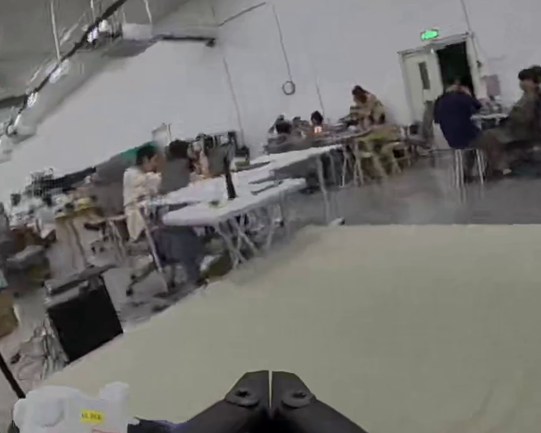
Camera-to-point at (494, 56) range?
Options: 11.110 m | 5.211 m
Answer: 5.211 m
Identify whichever of the point at (538, 367) and the point at (477, 52) lies farther from the camera.
Options: the point at (477, 52) | the point at (538, 367)
Answer: the point at (477, 52)
From this vantage point, how far off is the point at (358, 304)?
Options: 1.746 m | 0.565 m | 0.994 m
Answer: 0.994 m
I'd like the distance from the camera to the point at (466, 16).
Options: 5.216 m | 10.970 m
Answer: 5.216 m
Say the depth of the point at (415, 258).
Options: 0.435 m | 0.262 m | 1.194 m | 0.721 m
Answer: 1.194 m
how far is the point at (477, 52) from the point at (466, 16) in real life
Options: 0.684 m | 1.442 m
Answer: 0.684 m
